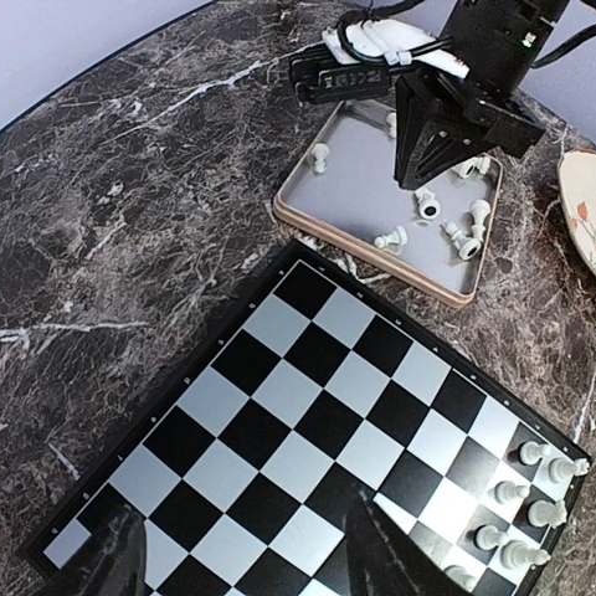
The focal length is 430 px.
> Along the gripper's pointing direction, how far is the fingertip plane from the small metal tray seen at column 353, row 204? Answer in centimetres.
~26.9 cm
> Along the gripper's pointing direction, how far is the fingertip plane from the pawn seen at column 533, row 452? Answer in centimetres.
~9.9 cm
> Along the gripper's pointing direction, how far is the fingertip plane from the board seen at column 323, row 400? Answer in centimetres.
~14.0 cm
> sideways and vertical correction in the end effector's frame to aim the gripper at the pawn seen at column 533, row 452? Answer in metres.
Right 0.191 m; down 0.094 m
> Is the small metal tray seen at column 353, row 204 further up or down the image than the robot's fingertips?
Up
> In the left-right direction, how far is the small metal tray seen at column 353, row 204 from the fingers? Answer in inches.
Right 3.5 in
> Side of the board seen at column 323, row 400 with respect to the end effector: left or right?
Right
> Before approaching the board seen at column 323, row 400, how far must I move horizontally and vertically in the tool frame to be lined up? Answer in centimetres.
Right 4.9 cm; down 6.9 cm
